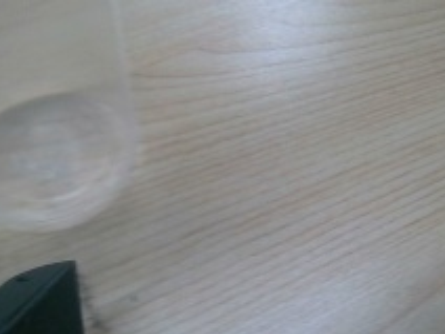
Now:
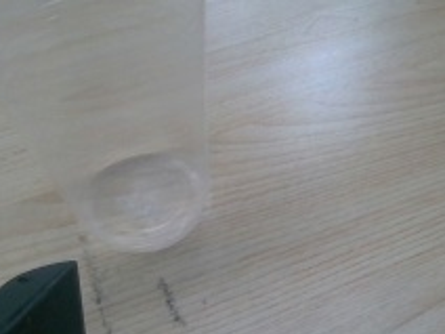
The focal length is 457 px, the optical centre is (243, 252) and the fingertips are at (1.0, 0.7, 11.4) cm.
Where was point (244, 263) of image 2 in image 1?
[188, 241]
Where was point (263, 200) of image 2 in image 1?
[213, 153]
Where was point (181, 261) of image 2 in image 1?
[102, 241]
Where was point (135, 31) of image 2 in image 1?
out of view
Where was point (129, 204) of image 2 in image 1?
[29, 164]
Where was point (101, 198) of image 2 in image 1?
out of view
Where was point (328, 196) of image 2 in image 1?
[298, 145]
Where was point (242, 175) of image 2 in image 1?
[184, 119]
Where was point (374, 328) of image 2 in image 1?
[362, 325]
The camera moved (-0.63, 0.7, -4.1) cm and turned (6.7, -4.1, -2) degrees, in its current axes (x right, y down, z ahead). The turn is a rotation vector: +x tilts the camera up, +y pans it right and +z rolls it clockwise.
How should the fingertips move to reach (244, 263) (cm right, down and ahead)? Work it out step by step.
Match in image 1: (188, 241)
Lens distortion: small
Without the rotation = (188, 241) rotated by (-6.7, 4.1, 2) degrees = (220, 293)
Shift in y = 293 - 263 = 30 px
Pixels from centre = 293 - 252 = 41 px
Depth = (focal length · move down - pixels from centre · move ahead) / shift = (457 · 0.7 - 41 · (-4.1)) / 30 = (319.9 - (-168.1)) / 30 = 488 / 30 = 16.3 cm
Right of the camera = (x - centre x) · depth / focal length = (244 - 243) · 16.3 / 457 = 0.0 cm
Down from the camera = (y - centre y) · depth / focal length = (263 - 252) · 16.3 / 457 = 0.4 cm
Offset = (right, down, depth) - fingertips = (0.0, 0.4, 16.3) - (1.0, 0.7, 11.4) = (-1.0, -0.3, 4.9) cm
Between the fingers? no
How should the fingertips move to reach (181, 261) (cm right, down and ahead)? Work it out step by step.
Match in image 1: (102, 241)
Lens distortion: small
Without the rotation = (102, 241) rotated by (-6.7, 4.1, 2) degrees = (136, 290)
Shift in x = 136 - 181 = -45 px
Pixels from centre = 136 - 243 = -107 px
Depth = (focal length · move right - pixels from centre · move ahead) / shift = (457 · (-0.63) - (-107) · (-4.1)) / (-45) = (-287.91 - 438.7) / (-45) = -726.61 / (-45) = 16.1 cm
Right of the camera = (x - centre x) · depth / focal length = (181 - 243) · 16.1 / 457 = -2.2 cm
Down from the camera = (y - centre y) · depth / focal length = (261 - 252) · 16.1 / 457 = 0.3 cm
Offset = (right, down, depth) - fingertips = (-2.2, 0.3, 16.1) - (1.0, 0.7, 11.4) = (-3.2, -0.4, 4.7) cm
Between the fingers? no
